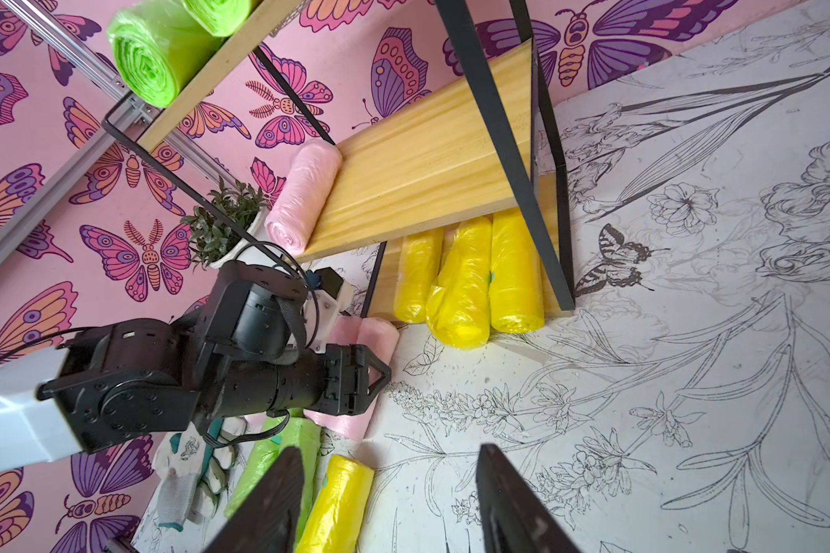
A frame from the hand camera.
- If this scene were split into depth-ordered layers for compositing, would the layer for the pink roll near [309, 181] sit above the layer for the green roll near [162, 46]?
- No
- Suppose the green roll near [162, 46] were placed in the yellow roll near [332, 530]'s spot. Would it appear smaller in the camera image than it does now?
- Yes
- If the yellow roll near [332, 530] tows the green roll near [162, 46] behind it, which way is the pair heading in the image, right or left?
- Right
- Suppose the robot spins its wrist half a turn around the camera's viewing axis. Would the green roll near [162, 46] then appear left or right of the pink roll near [309, 181]?
- Right
- Which of the pink roll near [309, 181] or the yellow roll near [332, 530] leaves more empty space between itself and the top of the image?
- The yellow roll
